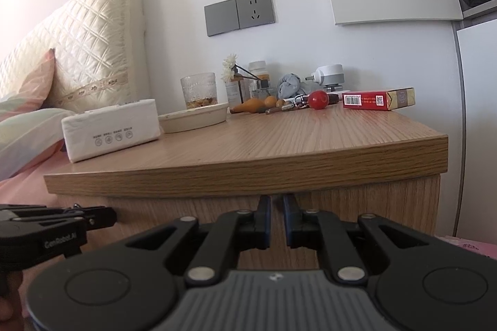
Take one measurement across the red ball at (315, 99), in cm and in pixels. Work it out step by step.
Actual span: about 3.1 cm
Edge pixels: (307, 99), (328, 99)
Span in the image = 328 - 307 = 21 px
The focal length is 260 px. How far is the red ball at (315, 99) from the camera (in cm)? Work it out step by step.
Depth = focal length * actual span / span in the image = 260 * 3.1 / 21 = 38.4 cm
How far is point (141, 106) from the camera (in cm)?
29.9
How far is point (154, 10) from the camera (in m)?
0.588
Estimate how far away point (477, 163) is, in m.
0.493
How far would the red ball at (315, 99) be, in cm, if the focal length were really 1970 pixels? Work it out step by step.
Depth = focal length * actual span / span in the image = 1970 * 3.1 / 21 = 290.8 cm
